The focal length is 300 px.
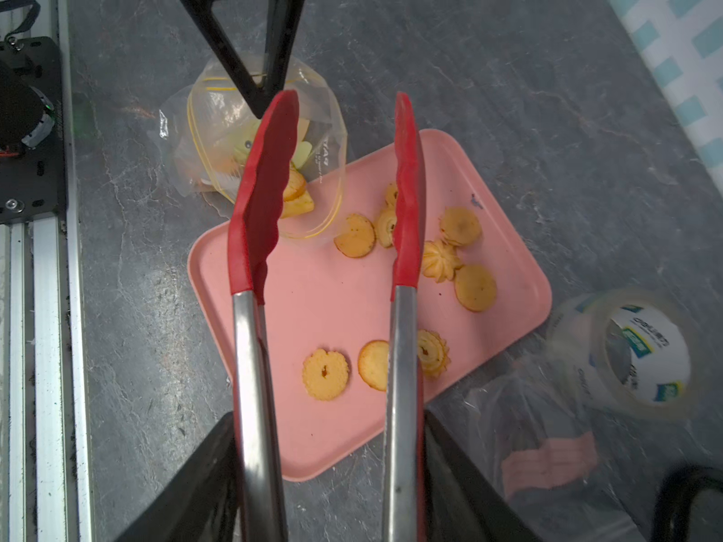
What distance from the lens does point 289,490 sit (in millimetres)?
252

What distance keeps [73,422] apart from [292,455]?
18.8 cm

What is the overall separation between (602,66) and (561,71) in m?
0.062

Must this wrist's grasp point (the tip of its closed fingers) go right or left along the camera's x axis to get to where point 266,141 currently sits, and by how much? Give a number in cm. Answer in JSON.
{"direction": "left", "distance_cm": 2.5}

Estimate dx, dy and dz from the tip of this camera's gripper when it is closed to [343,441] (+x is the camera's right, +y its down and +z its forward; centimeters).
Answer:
(-0.7, 8.8, 16.8)

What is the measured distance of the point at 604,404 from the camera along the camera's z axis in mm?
291

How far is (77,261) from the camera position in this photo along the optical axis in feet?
0.843

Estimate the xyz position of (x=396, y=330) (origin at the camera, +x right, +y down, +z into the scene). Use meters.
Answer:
(0.009, 0.016, 0.089)

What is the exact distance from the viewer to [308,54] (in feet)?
1.159

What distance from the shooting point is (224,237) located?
11.17 inches

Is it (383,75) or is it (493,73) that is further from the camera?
(493,73)

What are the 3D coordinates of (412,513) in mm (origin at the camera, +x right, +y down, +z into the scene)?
(11, 53, 75)

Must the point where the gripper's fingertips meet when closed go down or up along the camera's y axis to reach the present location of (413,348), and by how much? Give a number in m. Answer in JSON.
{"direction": "up", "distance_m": 0.028}

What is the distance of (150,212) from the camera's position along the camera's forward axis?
0.279m

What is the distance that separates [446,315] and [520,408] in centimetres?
9.0

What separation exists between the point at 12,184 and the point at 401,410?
39.7 cm

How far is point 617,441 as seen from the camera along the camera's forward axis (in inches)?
12.39

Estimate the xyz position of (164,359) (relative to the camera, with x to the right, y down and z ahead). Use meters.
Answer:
(-0.175, 0.073, 0.253)

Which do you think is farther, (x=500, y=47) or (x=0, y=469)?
(x=500, y=47)

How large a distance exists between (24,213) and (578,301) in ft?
1.746

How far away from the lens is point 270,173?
110 mm

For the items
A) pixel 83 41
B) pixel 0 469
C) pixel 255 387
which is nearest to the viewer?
pixel 255 387

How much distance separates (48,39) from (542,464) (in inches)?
24.50

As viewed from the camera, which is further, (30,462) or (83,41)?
(83,41)

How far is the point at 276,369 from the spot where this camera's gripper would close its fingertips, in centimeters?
18.7

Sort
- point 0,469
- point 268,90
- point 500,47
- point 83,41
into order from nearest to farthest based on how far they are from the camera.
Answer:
1. point 268,90
2. point 0,469
3. point 83,41
4. point 500,47

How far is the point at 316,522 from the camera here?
251mm
